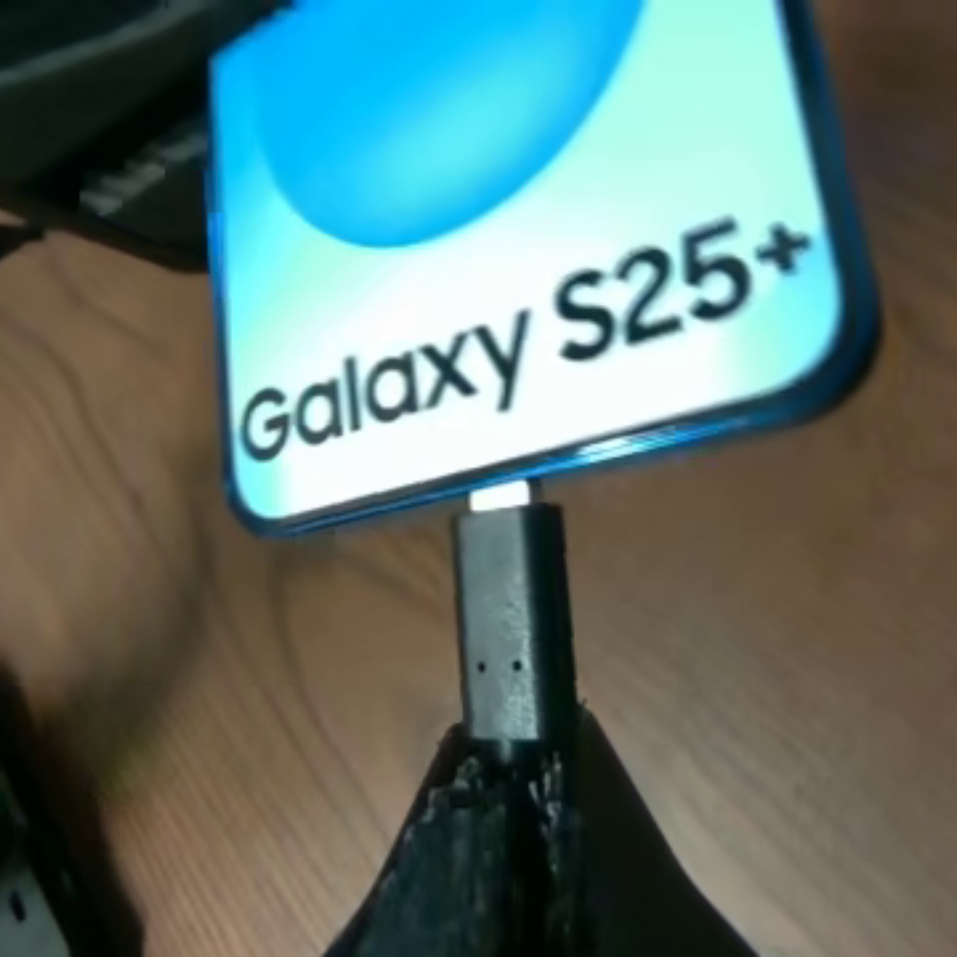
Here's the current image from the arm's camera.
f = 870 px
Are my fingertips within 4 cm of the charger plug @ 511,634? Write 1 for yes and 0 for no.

1

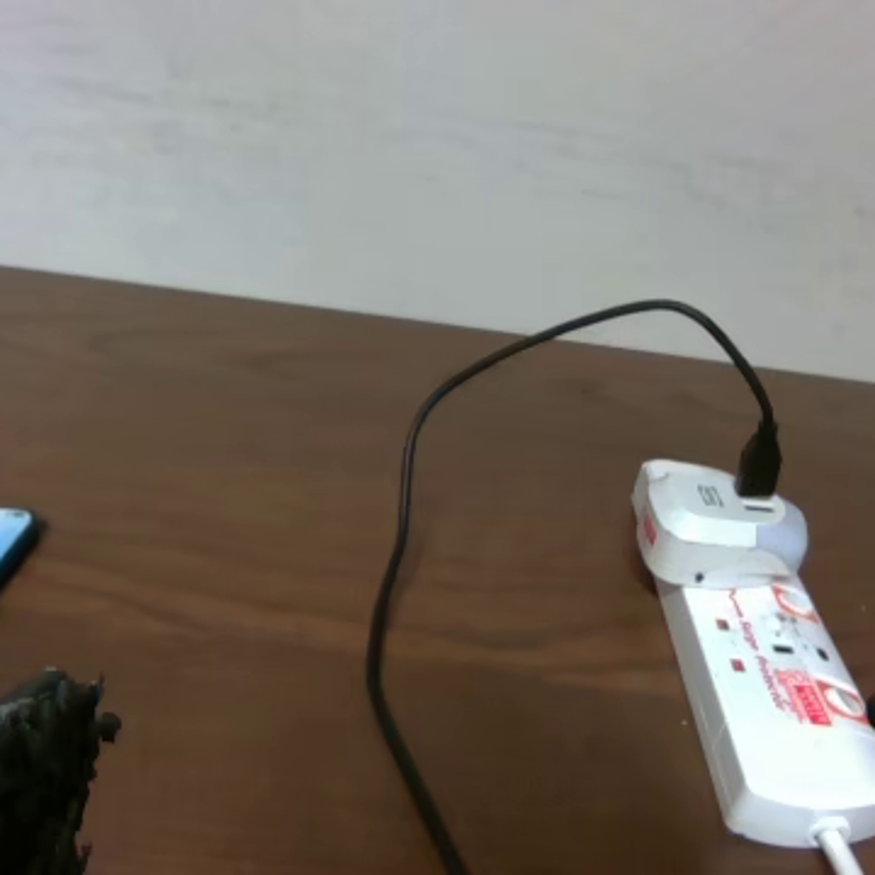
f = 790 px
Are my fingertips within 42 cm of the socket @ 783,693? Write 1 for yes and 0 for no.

1

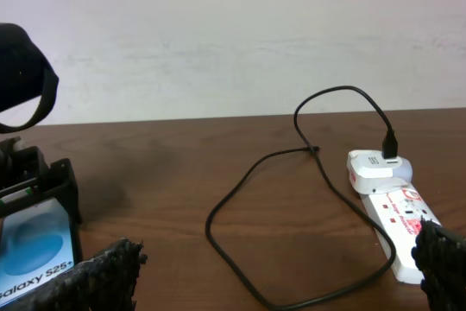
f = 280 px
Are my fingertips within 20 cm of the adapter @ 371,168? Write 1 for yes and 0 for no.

0

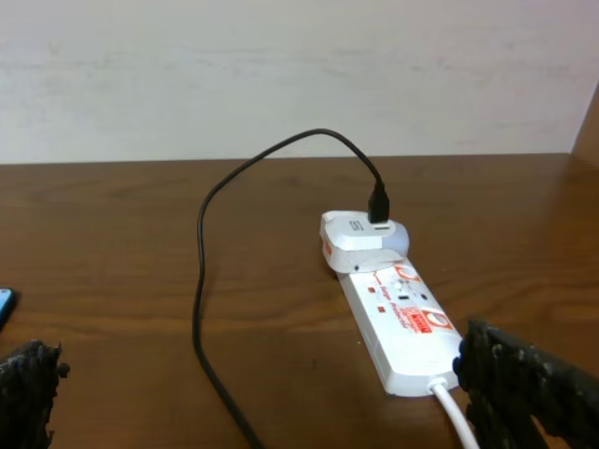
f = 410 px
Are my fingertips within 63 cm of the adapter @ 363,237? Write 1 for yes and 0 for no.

1

